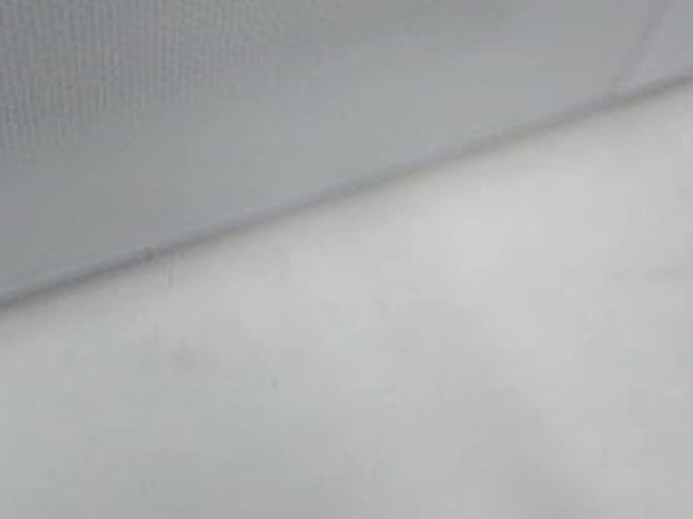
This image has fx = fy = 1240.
What's the depth to the point at column 691, row 333? Reply in plain English.
=> I'd say 0.317 meters.
How far away does the point at column 664, row 411 sit from the point where this was shot? Reply in plain English.
=> Its depth is about 0.305 meters.
How far is the point at column 545, row 341 from me, looking through this camera? Reply in plain English.
=> Approximately 0.310 meters.
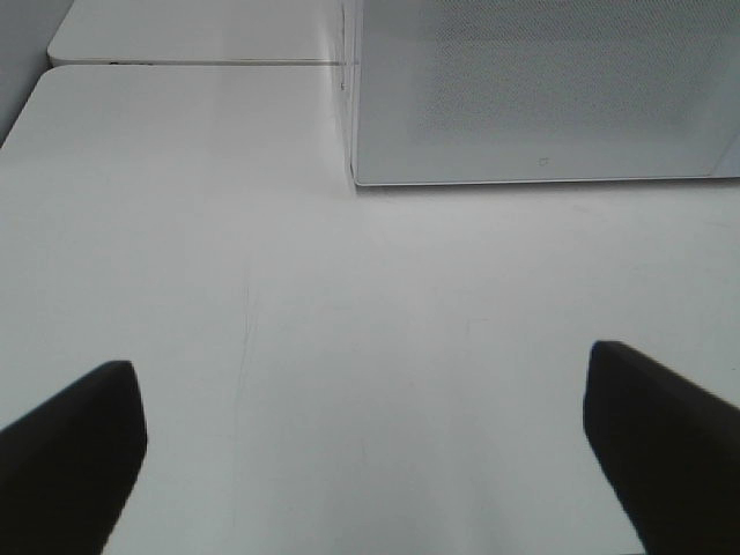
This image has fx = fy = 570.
What's the depth to the point at column 352, row 391? Reply in plain English.
=> I'd say 0.408 meters.
How far away does the point at column 347, row 404 sit from the point where this was shot? Reply in plain English.
=> Its depth is about 0.401 meters.
How far is the point at column 282, row 347 from me, looking through this camera? Reply in plain English.
=> Approximately 0.430 meters.
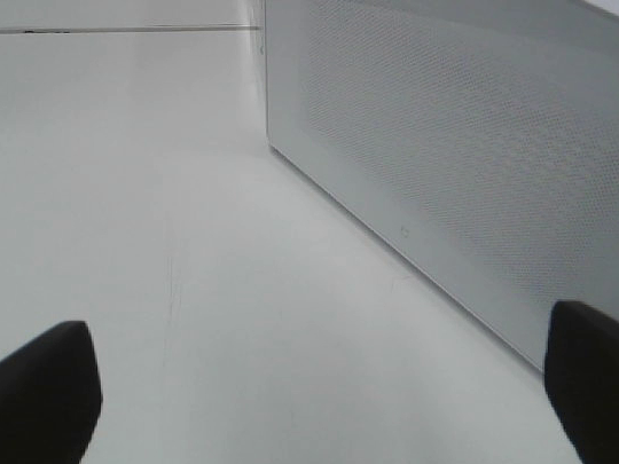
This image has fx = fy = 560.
What's the depth to the point at column 36, row 99? Reply in plain English.
=> I'd say 0.596 meters.
How far away does the point at column 439, row 221 sit from the point where this was shot? Reply in plain English.
=> Its depth is about 0.402 meters.
How far is the point at column 499, row 201 from me, looking through this camera? Reply in plain English.
=> Approximately 0.347 meters.
